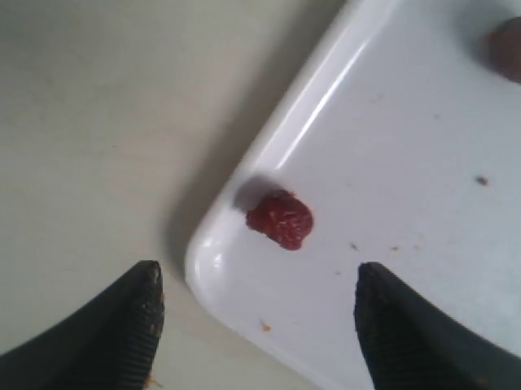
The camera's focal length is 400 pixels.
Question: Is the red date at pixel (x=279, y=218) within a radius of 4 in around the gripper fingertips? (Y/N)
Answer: Y

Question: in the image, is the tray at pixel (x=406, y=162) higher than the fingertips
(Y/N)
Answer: Y

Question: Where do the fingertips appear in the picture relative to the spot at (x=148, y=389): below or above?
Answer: above

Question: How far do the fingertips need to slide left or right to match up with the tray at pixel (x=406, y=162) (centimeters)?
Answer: 6.9 cm to the right

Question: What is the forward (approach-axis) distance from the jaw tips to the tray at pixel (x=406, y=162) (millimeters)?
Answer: 73 mm

